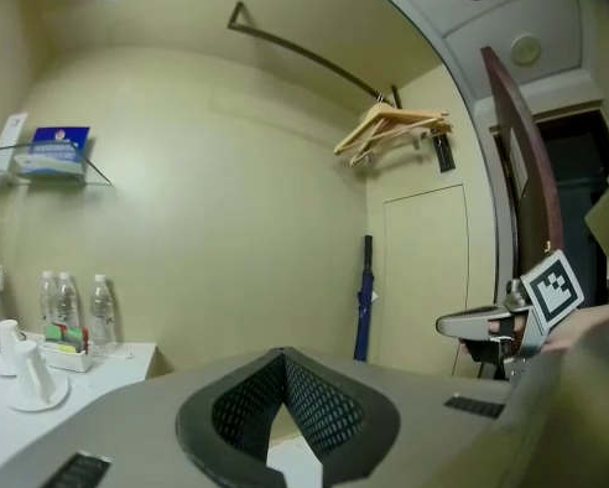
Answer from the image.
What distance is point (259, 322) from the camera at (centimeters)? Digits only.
61.3
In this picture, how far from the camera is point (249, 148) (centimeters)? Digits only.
63.7
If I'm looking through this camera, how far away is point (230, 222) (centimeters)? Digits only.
58.4
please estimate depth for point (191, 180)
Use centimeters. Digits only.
51.9
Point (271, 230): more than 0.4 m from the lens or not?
yes
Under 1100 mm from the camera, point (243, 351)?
yes
